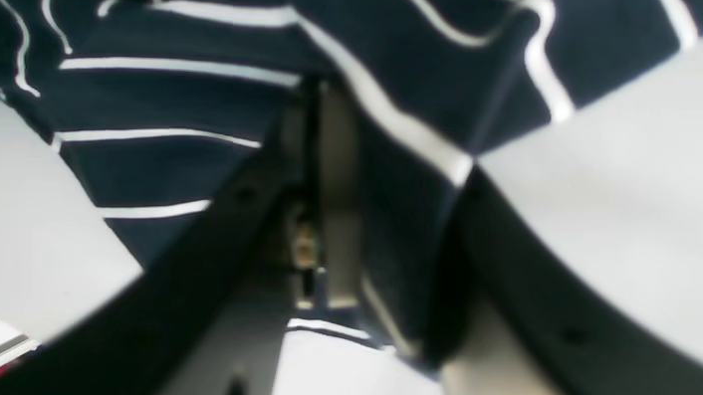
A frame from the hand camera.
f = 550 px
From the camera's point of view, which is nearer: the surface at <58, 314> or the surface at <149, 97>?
the surface at <149, 97>
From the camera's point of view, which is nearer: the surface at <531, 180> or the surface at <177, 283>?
the surface at <177, 283>
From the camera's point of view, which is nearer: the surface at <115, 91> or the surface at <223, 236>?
the surface at <223, 236>
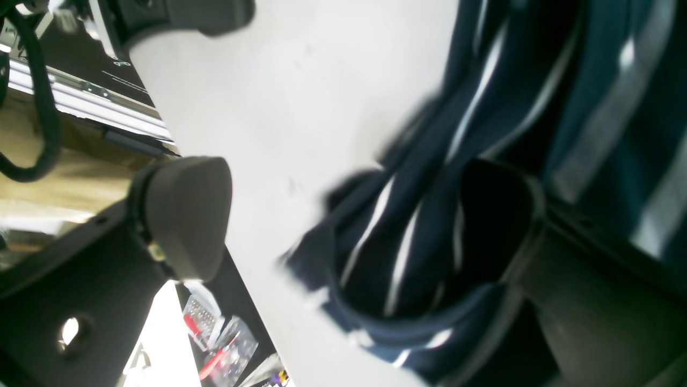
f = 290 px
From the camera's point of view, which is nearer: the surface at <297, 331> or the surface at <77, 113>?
the surface at <297, 331>
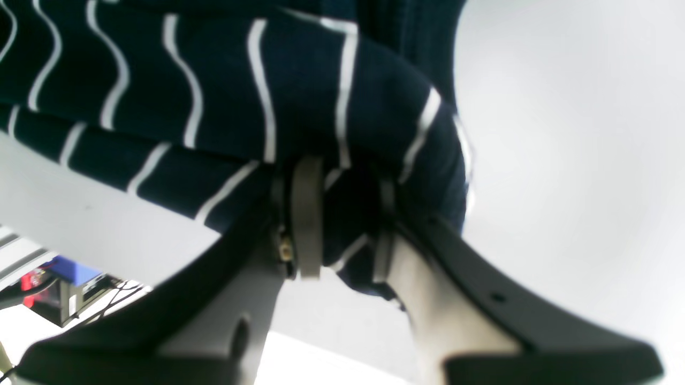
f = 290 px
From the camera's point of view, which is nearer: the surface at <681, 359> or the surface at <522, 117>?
the surface at <522, 117>
